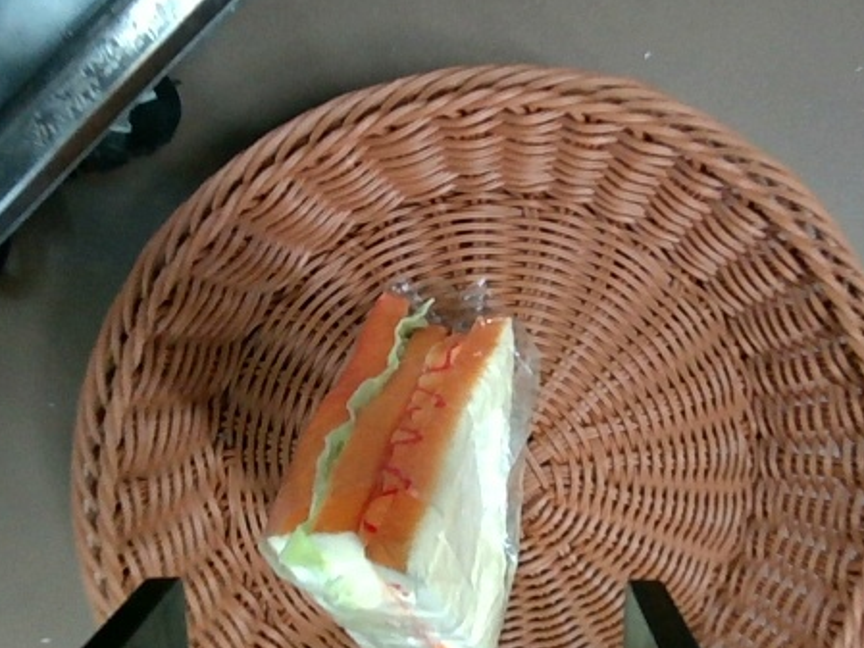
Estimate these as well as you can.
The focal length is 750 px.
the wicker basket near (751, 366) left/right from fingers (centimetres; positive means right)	+12.7
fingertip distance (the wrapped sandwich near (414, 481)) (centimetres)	3.5
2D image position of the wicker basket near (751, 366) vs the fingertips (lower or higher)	higher
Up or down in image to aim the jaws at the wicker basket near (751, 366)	up
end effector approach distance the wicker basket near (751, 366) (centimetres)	14.0
